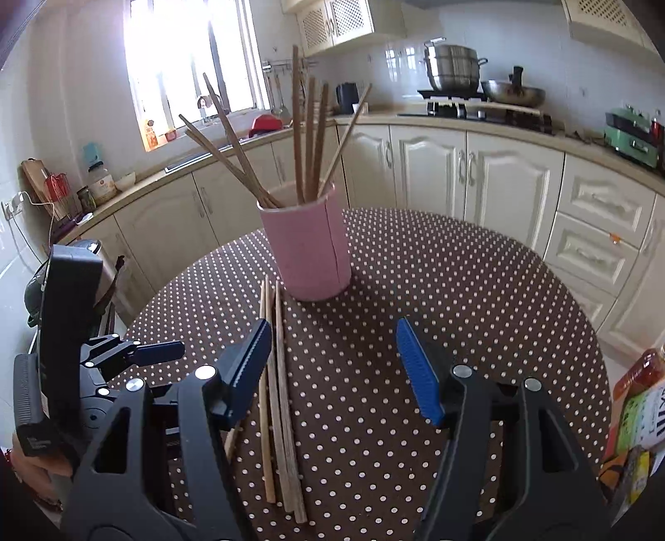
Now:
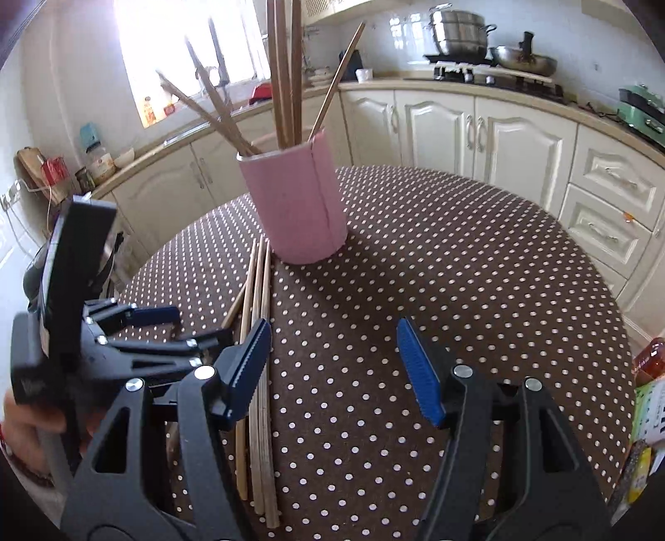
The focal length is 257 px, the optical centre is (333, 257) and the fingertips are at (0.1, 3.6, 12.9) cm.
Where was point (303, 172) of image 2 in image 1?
[318, 223]
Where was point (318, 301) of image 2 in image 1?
[329, 334]
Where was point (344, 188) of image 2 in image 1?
[346, 231]
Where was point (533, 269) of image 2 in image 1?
[513, 302]
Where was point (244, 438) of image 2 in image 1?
[269, 447]
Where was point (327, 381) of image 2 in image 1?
[340, 399]
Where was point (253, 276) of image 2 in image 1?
[267, 311]
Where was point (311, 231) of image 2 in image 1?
[322, 273]
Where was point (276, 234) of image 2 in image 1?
[290, 275]
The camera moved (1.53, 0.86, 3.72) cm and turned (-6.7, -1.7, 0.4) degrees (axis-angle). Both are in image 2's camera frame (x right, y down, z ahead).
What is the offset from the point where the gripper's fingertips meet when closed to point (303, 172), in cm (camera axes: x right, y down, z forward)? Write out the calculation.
Same point in image 1: (318, 223)
Lens distortion: small
Corrected for the turn = (318, 223) rotated by (6.7, 1.7, -0.4) degrees = (325, 192)
Parallax in x = 325 - 303 = 22 px
Pixels from centre = 325 - 333 = -8 px
Depth = (focal length * move right - pixels from centre * move ahead) / parallax = (257 * 1.53 - (-8) * 3.72) / 22 = (393.21 - (-29.76)) / 22 = 422.97 / 22 = 19.2 cm
Right of the camera ~ -2.3 cm
Down from the camera ~ -6.6 cm
From the fingertips = (right, down, depth) - fingertips = (-2.3, -6.6, 19.2) - (0.1, 3.6, 12.9) = (-2.4, -10.2, 6.3) cm
Would the fingertips close on that exact spot? no
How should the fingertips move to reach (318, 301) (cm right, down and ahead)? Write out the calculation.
Same point in image 1: (329, 334)
Lens distortion: small
Corrected for the turn = (329, 334) rotated by (6.7, 1.7, -0.4) degrees = (337, 302)
Parallax in x = 337 - 318 = 19 px
Pixels from centre = 337 - 333 = 4 px
Depth = (focal length * move right - pixels from centre * move ahead) / parallax = (257 * 1.53 - 4 * 3.72) / 19 = (393.21 - 14.88) / 19 = 378.33 / 19 = 19.9 cm
Right of the camera = (x - centre x) * depth / focal length = (318 - 333) * 19.9 / 257 = -1.2 cm
Down from the camera = (y - centre y) * depth / focal length = (301 - 257) * 19.9 / 257 = 3.4 cm
From the fingertips = (right, down, depth) - fingertips = (-1.2, 3.4, 19.9) - (0.1, 3.6, 12.9) = (-1.3, -0.2, 7.0) cm
Would the fingertips close on that exact spot? no
